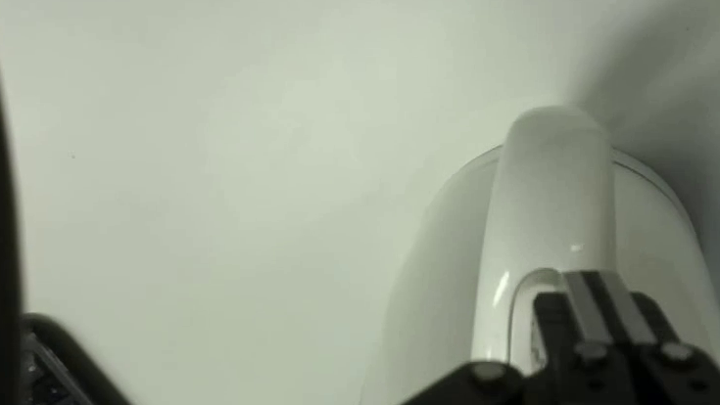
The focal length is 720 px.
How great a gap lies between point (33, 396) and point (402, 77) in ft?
1.188

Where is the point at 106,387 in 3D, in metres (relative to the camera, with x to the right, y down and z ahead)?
(-0.187, 0.139, 0.560)

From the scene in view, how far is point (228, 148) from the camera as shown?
1.536ft

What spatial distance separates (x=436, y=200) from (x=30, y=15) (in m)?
0.271

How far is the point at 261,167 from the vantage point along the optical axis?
46.6 centimetres

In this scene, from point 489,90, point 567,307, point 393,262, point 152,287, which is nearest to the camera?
point 567,307

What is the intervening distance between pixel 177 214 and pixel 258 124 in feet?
0.291

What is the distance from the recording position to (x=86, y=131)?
493 millimetres

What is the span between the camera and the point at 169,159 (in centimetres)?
48.3

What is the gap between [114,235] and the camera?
515 millimetres

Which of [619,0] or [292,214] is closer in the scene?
[619,0]

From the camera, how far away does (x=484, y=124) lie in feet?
1.363

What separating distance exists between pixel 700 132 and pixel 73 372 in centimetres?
45.7

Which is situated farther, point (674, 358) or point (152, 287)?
point (152, 287)

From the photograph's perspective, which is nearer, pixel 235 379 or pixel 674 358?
pixel 674 358

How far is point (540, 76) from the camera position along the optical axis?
1.304 ft

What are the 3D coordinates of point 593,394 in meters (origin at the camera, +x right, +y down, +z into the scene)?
(0.038, 0.032, 0.113)

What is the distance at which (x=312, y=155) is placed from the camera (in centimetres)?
45.3

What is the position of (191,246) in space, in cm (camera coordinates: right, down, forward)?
(-11.1, 3.0, 50.0)

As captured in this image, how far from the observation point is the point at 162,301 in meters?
0.523

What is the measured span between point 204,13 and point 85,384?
0.940ft

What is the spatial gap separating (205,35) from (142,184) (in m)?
0.111

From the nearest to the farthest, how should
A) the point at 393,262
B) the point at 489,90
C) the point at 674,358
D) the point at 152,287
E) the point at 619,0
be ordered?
the point at 674,358
the point at 619,0
the point at 489,90
the point at 393,262
the point at 152,287
